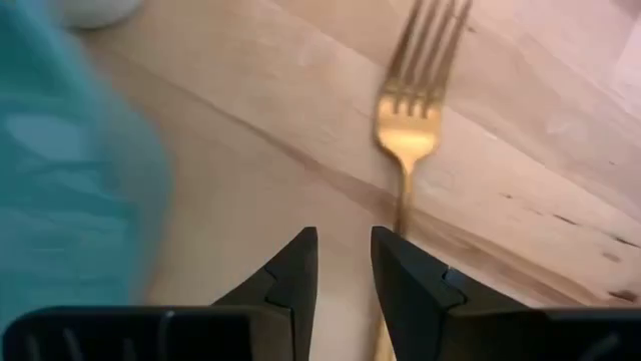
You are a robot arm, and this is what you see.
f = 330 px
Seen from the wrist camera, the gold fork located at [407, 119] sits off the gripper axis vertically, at 32 millimetres up.
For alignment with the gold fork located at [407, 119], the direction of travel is right.
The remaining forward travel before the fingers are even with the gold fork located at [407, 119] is 42 millimetres.
